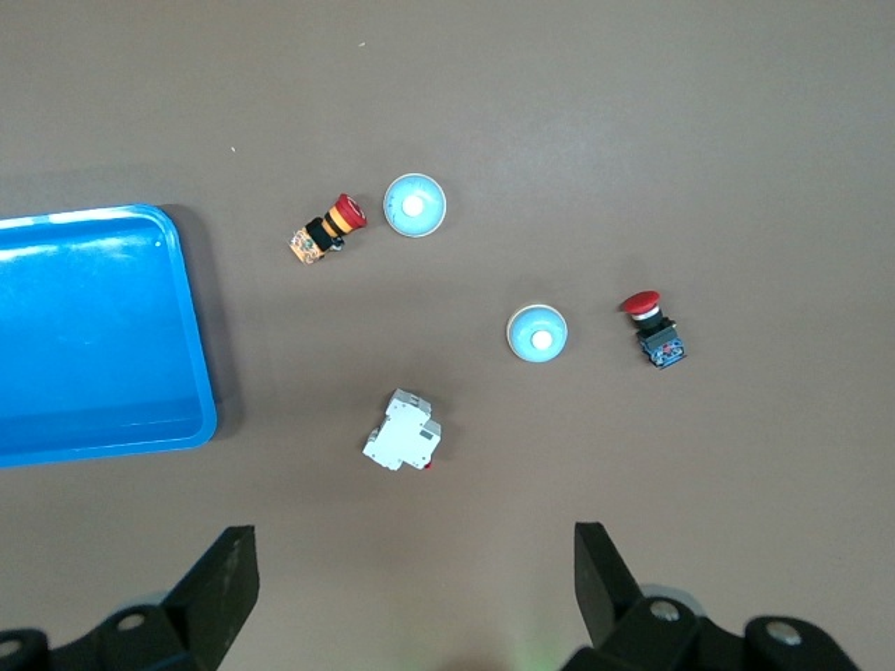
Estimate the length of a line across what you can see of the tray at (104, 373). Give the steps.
Actual size: about 26.7 cm
Edges: (83, 212), (110, 456)
Apparent size = sqrt((110 - 83)^2 + (456 - 212)^2) = 245 px
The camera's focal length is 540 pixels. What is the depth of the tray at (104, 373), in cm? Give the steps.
Distance from the camera = focal length * actual size / apparent size = 540 * 26.7 / 245 = 58.8 cm
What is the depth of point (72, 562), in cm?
66.5
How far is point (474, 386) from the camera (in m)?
0.61
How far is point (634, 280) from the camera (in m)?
0.58
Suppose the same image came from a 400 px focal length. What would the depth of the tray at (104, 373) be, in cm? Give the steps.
Distance from the camera = focal length * actual size / apparent size = 400 * 26.7 / 245 = 43.6 cm
